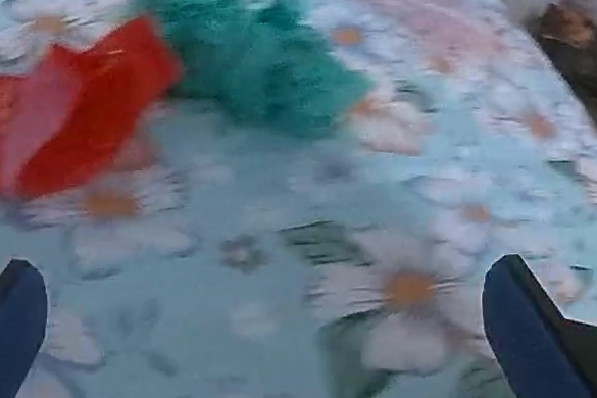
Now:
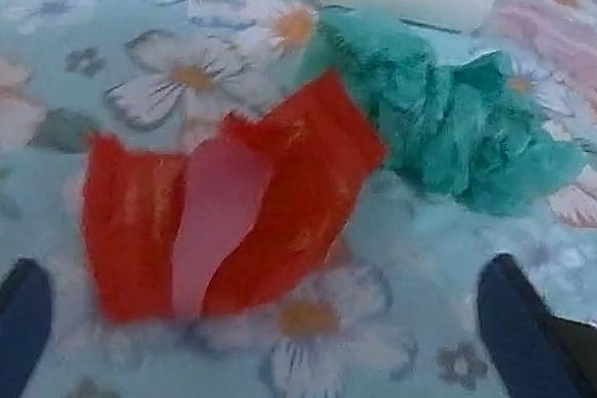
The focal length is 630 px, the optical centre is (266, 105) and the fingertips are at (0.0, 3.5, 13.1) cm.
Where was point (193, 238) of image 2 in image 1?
[18, 136]
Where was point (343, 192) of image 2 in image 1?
[142, 103]
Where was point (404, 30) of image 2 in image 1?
out of view
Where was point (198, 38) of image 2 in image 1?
out of view
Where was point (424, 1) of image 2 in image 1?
out of view
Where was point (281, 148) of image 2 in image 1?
[97, 71]
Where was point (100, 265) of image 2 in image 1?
out of view
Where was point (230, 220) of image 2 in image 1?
[45, 123]
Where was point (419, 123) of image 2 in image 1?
[223, 55]
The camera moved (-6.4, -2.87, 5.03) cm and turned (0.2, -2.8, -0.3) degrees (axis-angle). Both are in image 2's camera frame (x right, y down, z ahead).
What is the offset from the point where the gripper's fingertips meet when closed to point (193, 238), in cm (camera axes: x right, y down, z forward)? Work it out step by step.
Same point in image 1: (18, 136)
Lens distortion: too large to triangulate
Depth ≈ 18.6 cm
Right of the camera = (x − centre x) × depth ÷ focal length = (193 − 266) × 18.6 ÷ 630 = -2.2 cm
Down from the camera = (y − centre y) × depth ÷ focal length = (238 − 105) × 18.6 ÷ 630 = 3.9 cm
Offset = (right, down, depth) − fingertips = (-2.2, 3.9, 18.6) − (0.0, 3.5, 13.1) = (-2.2, 0.4, 5.5) cm
Would the fingertips close on that exact spot? no
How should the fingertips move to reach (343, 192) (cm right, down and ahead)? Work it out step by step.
Same point in image 1: (142, 103)
Lens distortion: small
With the camera's turn undone = (142, 103) rotated by (-0.2, 2.8, 0.3) degrees = (174, 105)
Shift in x = 174 − 343 = -169 px
Pixels from centre = 174 − 266 = -92 px
Depth = (focal length × move right − pixels from centre × move ahead) ÷ shift = (630 × (-6.4) − (-92) × 5.03) ÷ (-169) = (-4032 − (-462.76)) ÷ (-169) = -3569.24 ÷ (-169) = 21.1 cm
Right of the camera = (x − centre x) × depth ÷ focal length = (343 − 266) × 21.1 ÷ 630 = 2.6 cm
Down from the camera = (y − centre y) × depth ÷ focal length = (192 − 105) × 21.1 ÷ 630 = 2.9 cm
Offset = (right, down, depth) − fingertips = (2.6, 2.9, 21.1) − (0.0, 3.5, 13.1) = (2.6, -0.6, 8.0) cm
Would the fingertips close on that exact spot? no
